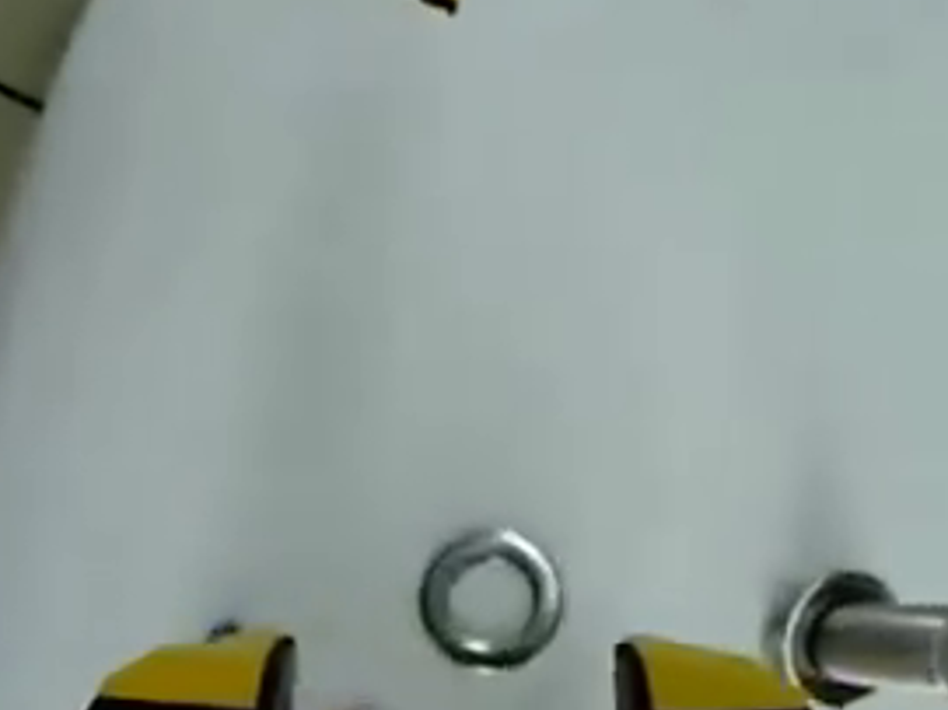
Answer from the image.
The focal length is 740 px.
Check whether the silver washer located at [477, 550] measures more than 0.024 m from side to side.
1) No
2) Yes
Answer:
2
